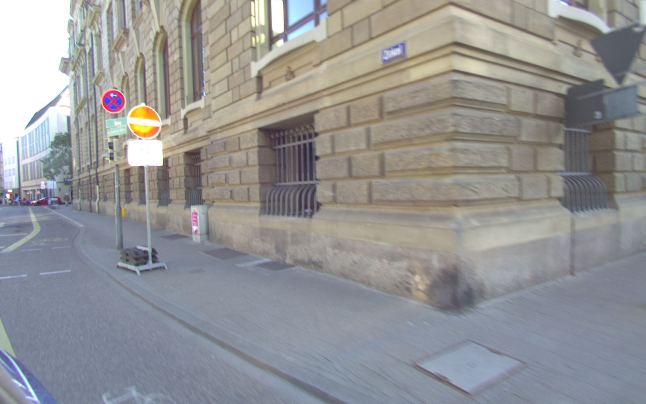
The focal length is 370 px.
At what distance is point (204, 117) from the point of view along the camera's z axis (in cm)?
1065

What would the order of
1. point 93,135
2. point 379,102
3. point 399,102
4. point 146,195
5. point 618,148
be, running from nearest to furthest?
1. point 399,102
2. point 379,102
3. point 618,148
4. point 146,195
5. point 93,135

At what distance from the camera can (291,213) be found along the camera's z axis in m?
7.99

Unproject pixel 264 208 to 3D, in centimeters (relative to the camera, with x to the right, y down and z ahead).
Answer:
(-128, 13, 790)

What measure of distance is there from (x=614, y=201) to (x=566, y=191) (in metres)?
2.09

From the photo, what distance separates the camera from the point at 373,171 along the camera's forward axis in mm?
5243

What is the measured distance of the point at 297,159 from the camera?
8258 mm

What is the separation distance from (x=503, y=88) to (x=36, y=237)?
53.9 feet

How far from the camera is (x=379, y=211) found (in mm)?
5221

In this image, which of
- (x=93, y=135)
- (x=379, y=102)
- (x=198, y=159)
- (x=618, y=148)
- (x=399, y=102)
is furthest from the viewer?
(x=93, y=135)

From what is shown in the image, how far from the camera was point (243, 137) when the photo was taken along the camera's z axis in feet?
27.0

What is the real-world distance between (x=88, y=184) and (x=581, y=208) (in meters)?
34.9

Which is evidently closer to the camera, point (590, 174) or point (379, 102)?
point (379, 102)

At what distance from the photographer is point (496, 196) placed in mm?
4562

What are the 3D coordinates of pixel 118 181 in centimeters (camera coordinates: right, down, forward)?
(-1265, -122, 2232)

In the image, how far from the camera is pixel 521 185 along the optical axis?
4.91m

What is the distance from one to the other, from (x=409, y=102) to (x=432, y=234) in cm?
163

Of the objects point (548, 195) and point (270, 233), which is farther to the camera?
point (270, 233)

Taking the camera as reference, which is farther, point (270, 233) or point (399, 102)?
point (270, 233)

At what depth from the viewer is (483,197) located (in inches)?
175

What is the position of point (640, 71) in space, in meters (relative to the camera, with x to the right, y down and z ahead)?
(4.01, -1.61, 4.73)

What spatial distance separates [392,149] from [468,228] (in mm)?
1445

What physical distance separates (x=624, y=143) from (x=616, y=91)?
102 inches
